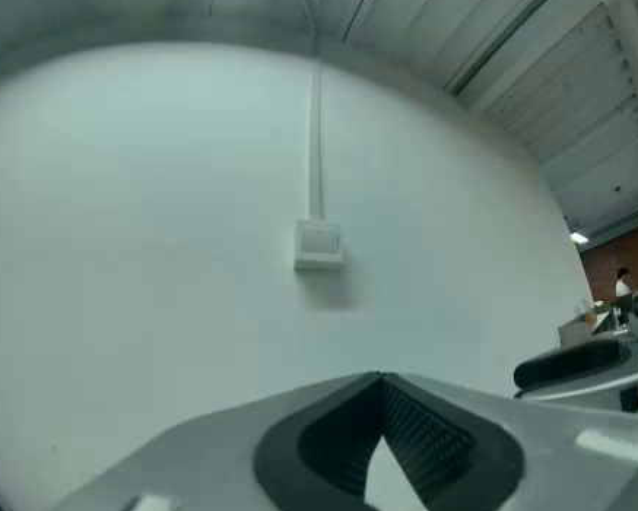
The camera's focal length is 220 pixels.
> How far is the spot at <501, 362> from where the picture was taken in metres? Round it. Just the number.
0.43
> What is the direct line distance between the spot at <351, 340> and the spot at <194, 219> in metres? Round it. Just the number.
0.35
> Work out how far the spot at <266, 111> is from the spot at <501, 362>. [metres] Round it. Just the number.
0.94
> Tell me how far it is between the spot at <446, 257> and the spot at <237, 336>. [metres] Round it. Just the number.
0.51
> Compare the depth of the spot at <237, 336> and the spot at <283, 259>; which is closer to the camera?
spot at <237, 336>
